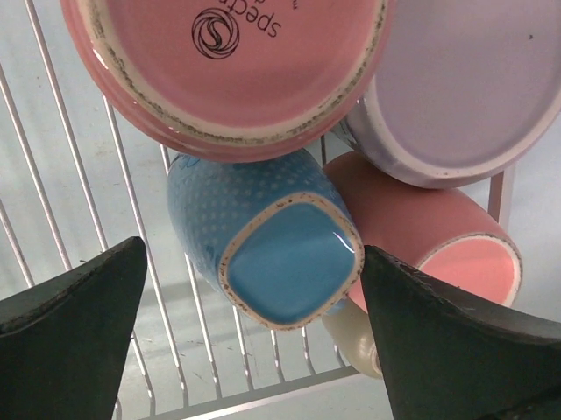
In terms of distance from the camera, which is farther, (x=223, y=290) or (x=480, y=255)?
(x=480, y=255)

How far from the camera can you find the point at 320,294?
141 mm

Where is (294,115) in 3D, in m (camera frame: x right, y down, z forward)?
(0.003, -0.026, 0.102)

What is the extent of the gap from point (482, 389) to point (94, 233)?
0.254 m

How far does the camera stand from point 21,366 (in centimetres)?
7.2

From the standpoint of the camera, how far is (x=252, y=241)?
127mm

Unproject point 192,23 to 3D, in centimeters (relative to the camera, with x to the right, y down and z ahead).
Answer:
(-2.1, -4.5, 8.9)

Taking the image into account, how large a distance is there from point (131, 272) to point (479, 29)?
0.513ft

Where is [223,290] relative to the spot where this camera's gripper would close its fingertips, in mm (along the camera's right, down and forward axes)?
(-8, 10, -17)

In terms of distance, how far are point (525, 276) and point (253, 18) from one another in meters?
0.397

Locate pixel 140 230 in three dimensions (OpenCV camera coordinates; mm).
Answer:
(-101, 15, 264)

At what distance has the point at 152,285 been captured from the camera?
282 millimetres

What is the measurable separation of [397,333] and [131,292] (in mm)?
89

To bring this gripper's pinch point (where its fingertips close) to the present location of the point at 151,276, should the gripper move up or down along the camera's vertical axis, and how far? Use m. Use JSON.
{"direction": "down", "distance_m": 0.032}

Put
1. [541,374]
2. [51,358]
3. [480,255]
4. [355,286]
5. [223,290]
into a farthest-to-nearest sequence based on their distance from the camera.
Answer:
[355,286], [480,255], [223,290], [51,358], [541,374]

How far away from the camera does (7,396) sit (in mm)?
68

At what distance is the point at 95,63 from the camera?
0.281 ft

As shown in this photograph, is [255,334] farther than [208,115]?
Yes

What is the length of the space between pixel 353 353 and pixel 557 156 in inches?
10.28

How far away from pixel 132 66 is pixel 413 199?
0.422 ft

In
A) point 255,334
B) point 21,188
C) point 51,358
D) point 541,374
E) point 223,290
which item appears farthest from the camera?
point 255,334

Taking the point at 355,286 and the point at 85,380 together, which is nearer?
the point at 85,380

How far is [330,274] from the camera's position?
14.0cm

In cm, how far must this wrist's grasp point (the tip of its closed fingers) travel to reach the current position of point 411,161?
7.5

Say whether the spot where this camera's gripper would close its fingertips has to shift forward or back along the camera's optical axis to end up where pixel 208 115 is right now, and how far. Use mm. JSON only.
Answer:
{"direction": "back", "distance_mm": 52}

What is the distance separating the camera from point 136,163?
0.250 meters

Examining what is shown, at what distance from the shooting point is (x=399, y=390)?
0.106 m
